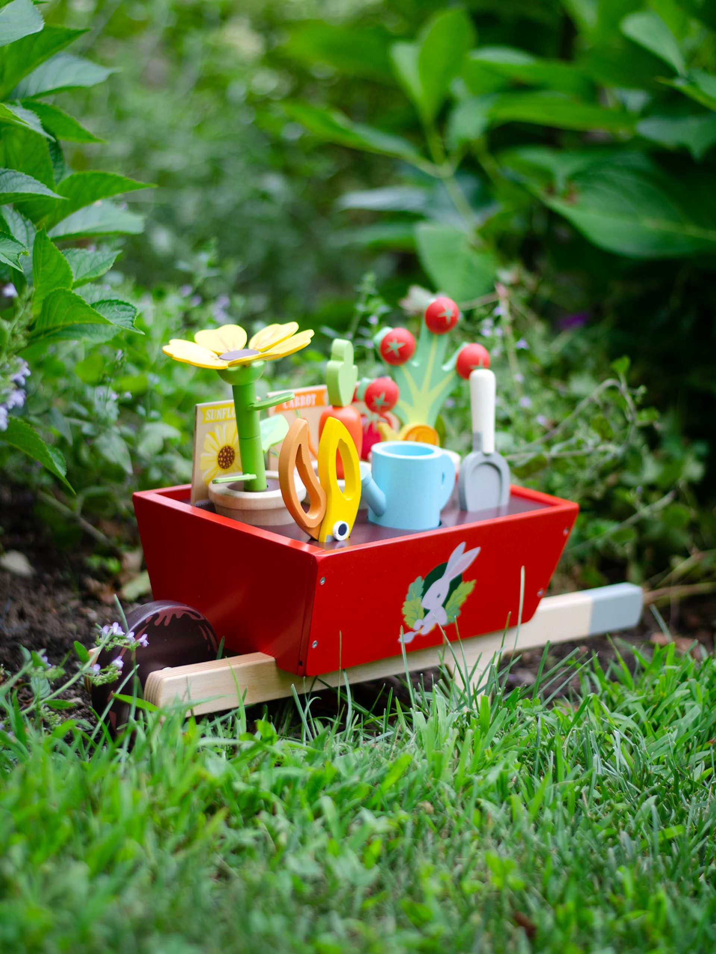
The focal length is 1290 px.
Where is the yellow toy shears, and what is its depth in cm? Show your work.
Location: (324, 486)
Opposite edges: (302, 418), (330, 539)
Size in pixels = √((330 - 302)² + (539 - 418)²) = 124 px
Actual size ≈ 7.3 cm
Depth = focal length × actual size / size in pixels = 1290 × 7.3 / 124 = 75.9 cm
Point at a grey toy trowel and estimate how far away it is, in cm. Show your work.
Location: (482, 457)
Opposite edges: (482, 367), (484, 508)
Size in pixels = √((484 - 482)² + (508 - 367)²) = 141 px
Actual size ≈ 9.3 cm
Depth = focal length × actual size / size in pixels = 1290 × 9.3 / 141 = 85.1 cm
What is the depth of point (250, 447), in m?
0.786
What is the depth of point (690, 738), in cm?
78.8
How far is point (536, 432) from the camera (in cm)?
108.1
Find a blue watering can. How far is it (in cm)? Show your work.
Location: (408, 485)
Opposite edges: (375, 523), (438, 447)
Size in pixels = √((438 - 375)² + (523 - 447)²) = 99 px
Actual size ≈ 6.1 cm
Depth = focal length × actual size / size in pixels = 1290 × 6.1 / 99 = 79.5 cm
